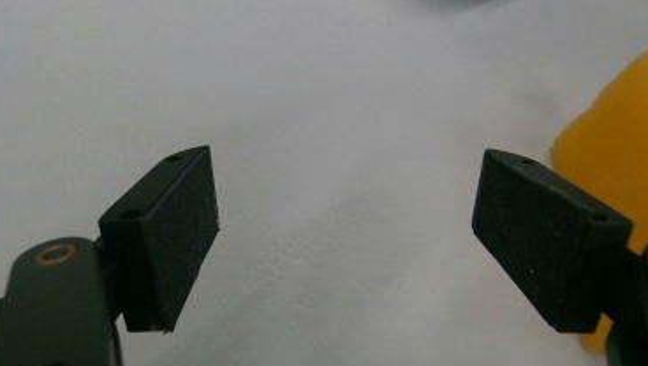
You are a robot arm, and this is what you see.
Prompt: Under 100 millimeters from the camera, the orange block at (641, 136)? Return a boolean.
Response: False

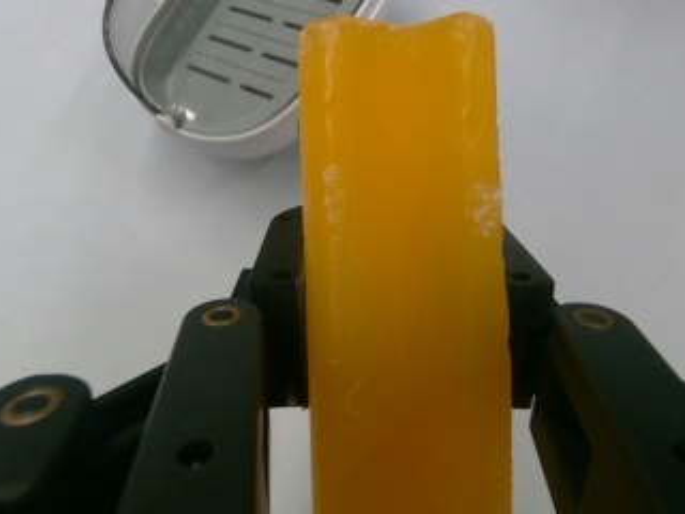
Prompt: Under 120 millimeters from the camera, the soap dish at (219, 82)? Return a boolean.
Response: False

